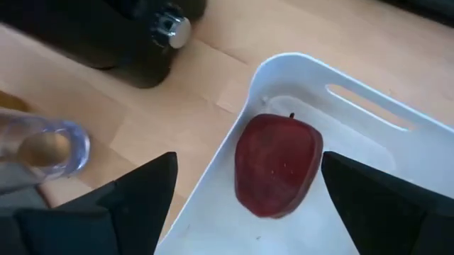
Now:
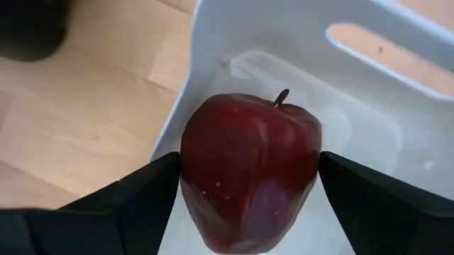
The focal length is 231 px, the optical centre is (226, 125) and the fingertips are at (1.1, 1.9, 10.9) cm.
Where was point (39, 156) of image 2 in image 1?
[138, 149]
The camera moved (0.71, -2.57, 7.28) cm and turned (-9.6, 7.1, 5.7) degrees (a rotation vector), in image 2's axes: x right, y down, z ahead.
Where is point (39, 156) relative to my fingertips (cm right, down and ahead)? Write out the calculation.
Match in image 1: (138, 149)
Lens distortion: small
Corrected for the turn = (138, 149) rotated by (9.6, -7.1, -5.7) degrees = (105, 121)
Parallax in x = 105 - 39 = 66 px
Pixels from centre = 105 - 226 = -121 px
Depth = (focal length × move right - pixels from centre × move ahead) / parallax = (231 × 0.71 - (-121) × 7.28) / 66 = (164.01 - (-880.88)) / 66 = 1044.89 / 66 = 15.8 cm
Right of the camera ≈ -13.0 cm
Down from the camera ≈ 2.2 cm
Offset = (right, down, depth) - fingertips = (-13.0, 2.2, 15.8) - (1.1, 1.9, 10.9) = (-14.1, 0.3, 4.9) cm
Between the fingers? no
